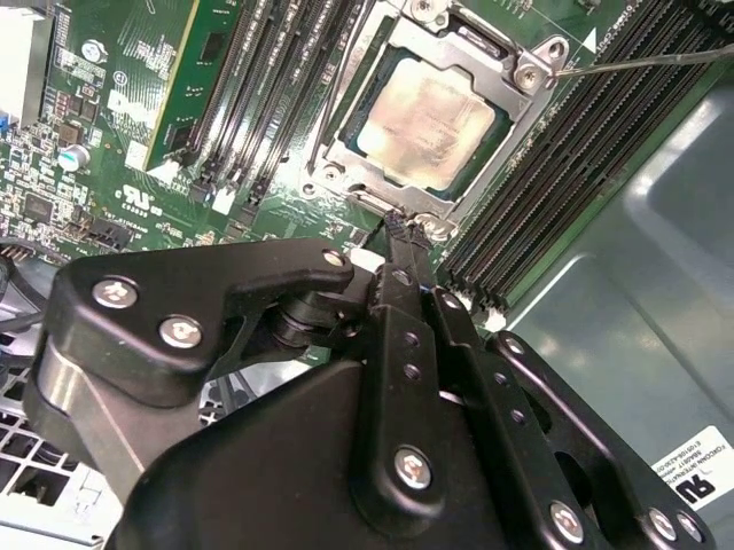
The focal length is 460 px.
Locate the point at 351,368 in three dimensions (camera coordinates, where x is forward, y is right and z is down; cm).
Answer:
(8.6, -0.2, 1.8)

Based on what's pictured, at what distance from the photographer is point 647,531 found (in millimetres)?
75

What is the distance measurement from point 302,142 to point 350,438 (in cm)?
14.0

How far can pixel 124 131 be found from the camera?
0.598 feet

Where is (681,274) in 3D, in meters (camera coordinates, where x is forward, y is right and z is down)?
(0.157, 0.111, 0.001)

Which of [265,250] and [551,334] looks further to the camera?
[551,334]

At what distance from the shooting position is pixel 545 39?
16.4cm

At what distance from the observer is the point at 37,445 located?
21.3 cm

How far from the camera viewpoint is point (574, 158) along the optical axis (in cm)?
18.8

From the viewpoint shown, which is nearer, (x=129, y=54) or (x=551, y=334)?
(x=129, y=54)

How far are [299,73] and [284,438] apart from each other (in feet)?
0.471

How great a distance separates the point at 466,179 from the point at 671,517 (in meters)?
0.136

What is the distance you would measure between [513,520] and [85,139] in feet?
0.661

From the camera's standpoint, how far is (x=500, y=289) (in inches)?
8.74

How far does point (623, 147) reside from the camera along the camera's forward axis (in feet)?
0.607

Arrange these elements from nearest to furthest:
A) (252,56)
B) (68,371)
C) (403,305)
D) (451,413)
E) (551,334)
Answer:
(68,371), (451,413), (403,305), (252,56), (551,334)

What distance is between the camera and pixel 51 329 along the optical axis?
2.67 inches

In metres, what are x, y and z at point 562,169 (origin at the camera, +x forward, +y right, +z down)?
(0.190, 0.083, -0.044)

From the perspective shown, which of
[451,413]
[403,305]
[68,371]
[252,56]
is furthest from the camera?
[252,56]

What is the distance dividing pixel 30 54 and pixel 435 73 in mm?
144

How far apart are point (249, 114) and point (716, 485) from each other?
19.2 centimetres

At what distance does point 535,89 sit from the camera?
17.0cm
